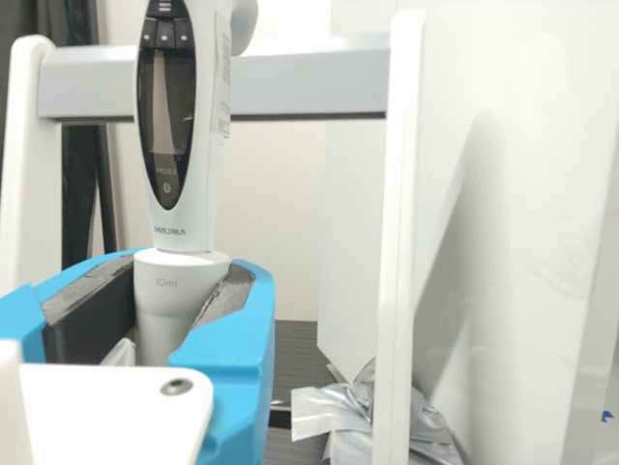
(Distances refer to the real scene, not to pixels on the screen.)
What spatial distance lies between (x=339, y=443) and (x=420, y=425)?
6.4 centimetres

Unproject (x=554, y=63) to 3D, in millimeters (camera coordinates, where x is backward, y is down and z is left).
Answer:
(-240, -95, -136)

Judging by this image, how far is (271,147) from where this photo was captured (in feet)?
3.446

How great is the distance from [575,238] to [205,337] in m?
0.228

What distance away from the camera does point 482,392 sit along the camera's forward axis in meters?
0.310

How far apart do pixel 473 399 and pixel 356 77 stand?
0.247 m

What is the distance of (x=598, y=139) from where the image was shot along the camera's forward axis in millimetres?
222

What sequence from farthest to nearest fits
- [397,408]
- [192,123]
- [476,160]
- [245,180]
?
[245,180]
[476,160]
[397,408]
[192,123]

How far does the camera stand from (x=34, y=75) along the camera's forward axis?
310 mm

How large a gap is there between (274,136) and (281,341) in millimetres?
545

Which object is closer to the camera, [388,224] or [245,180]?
[388,224]

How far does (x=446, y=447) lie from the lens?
294 millimetres

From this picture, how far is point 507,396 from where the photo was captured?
28.9cm

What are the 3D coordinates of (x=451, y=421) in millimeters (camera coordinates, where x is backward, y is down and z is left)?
(-343, 153, -111)

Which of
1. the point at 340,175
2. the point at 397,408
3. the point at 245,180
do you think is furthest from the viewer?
the point at 245,180

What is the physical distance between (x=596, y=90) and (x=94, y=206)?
1161mm

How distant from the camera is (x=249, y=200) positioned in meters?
1.087

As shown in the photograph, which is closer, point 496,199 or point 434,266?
point 496,199

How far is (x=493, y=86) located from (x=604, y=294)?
0.471ft

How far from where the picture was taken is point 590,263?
0.232 metres

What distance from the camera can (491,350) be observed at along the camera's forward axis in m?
0.299

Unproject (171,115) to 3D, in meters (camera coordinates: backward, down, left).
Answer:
(-0.109, -0.030, 0.036)

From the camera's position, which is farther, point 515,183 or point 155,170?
point 515,183
